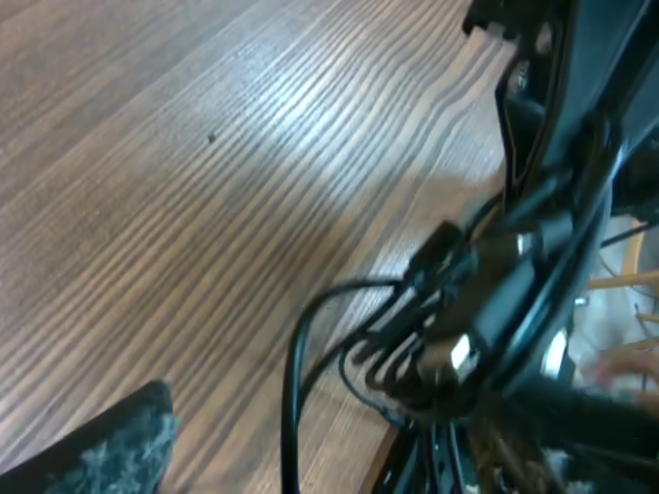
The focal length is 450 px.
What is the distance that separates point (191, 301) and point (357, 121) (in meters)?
0.18

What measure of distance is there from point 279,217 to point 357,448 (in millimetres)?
161

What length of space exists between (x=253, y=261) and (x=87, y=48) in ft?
0.49

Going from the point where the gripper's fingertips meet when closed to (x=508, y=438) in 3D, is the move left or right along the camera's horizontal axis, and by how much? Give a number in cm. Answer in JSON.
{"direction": "right", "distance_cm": 3.2}

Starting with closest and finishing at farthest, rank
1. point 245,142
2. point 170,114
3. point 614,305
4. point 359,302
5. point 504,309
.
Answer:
point 504,309 < point 170,114 < point 245,142 < point 359,302 < point 614,305

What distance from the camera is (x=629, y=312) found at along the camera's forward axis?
79.12 inches

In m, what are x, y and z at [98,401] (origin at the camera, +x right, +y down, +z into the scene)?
(-0.115, 0.077, 0.218)

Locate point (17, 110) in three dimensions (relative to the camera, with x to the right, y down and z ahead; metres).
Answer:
(-0.155, -0.068, 0.218)

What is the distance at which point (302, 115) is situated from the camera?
31.0 centimetres

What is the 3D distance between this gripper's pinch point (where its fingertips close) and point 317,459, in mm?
208

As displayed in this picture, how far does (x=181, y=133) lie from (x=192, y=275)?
8.4 centimetres

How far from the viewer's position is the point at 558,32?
13.1 centimetres

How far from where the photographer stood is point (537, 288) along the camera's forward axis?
0.12 metres

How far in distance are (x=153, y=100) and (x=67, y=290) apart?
0.12 metres

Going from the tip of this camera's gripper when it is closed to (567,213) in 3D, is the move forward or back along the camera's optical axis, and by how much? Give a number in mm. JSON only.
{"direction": "forward", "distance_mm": 30}

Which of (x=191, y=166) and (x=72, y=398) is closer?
(x=72, y=398)

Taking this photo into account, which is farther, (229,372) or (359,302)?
(359,302)

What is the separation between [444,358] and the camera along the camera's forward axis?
114 mm

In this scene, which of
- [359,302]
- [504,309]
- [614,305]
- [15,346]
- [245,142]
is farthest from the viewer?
[614,305]

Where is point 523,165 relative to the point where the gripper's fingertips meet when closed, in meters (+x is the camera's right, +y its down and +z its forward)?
(0.063, -0.060, 0.047)

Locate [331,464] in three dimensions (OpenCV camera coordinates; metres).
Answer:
(0.001, 0.139, 0.283)

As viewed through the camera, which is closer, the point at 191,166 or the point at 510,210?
the point at 510,210

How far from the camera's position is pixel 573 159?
5.08 inches

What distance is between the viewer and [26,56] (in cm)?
22.4

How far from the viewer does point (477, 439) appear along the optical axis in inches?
3.61

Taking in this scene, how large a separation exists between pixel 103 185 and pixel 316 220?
13.1 cm

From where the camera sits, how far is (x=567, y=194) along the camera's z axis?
12.8 centimetres
